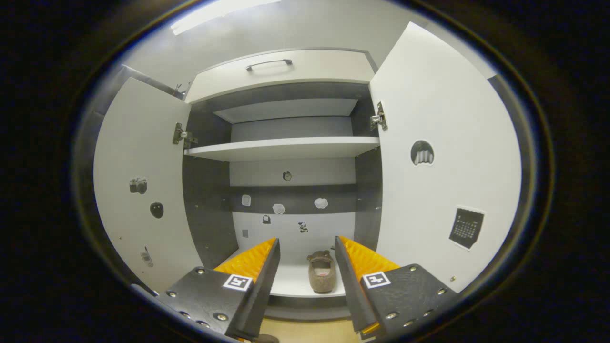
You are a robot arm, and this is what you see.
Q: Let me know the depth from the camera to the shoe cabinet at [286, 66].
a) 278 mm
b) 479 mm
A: a) 278 mm
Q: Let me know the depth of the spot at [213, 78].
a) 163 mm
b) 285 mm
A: b) 285 mm
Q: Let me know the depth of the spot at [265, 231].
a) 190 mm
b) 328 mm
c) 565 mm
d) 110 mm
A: c) 565 mm
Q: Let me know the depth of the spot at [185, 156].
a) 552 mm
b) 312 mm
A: b) 312 mm
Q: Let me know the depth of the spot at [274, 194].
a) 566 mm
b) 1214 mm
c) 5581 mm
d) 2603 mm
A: a) 566 mm
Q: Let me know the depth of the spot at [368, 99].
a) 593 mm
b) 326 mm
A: b) 326 mm
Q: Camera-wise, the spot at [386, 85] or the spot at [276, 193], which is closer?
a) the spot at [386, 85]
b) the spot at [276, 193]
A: a) the spot at [386, 85]
